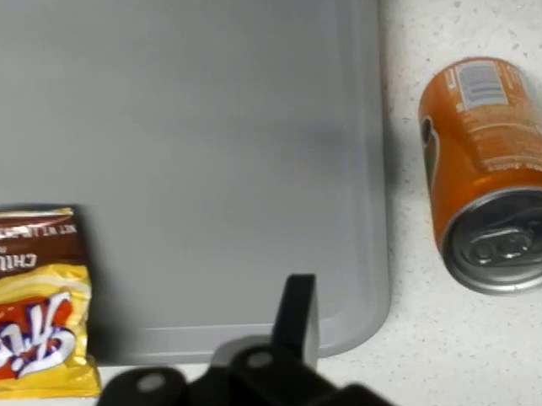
What distance is the slim orange metal can located at (x=489, y=132) from the camera at? Roughly is fine.
=> 227 mm
i need the depth for the surface at (x=503, y=305)
Roughly is fine.
=> 378 mm
Give an estimate of the distance between the slim orange metal can located at (x=489, y=132) and the surface at (x=458, y=376). Roughly is fine.
=> 257 mm
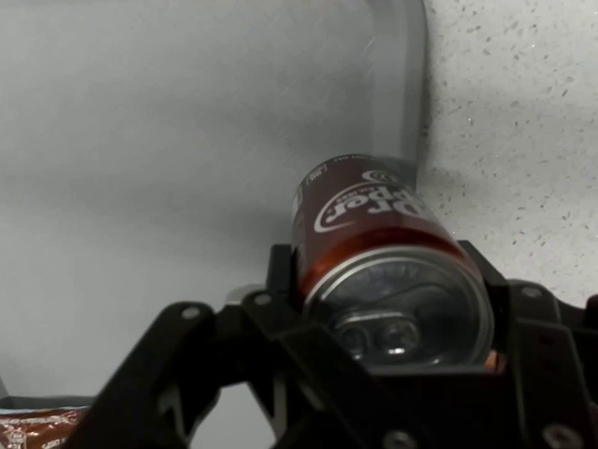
What distance is the counter located at (x=557, y=156) from the camera at? Roughly is fine.
=> 248 mm
i need the depth for the dark red can located at (x=376, y=206)
Roughly is fine.
=> 147 mm
Give an estimate of the distance between the counter located at (x=557, y=156) and the yellow-brown snack packet located at (x=37, y=429). Roughly is fine.
=> 374 mm
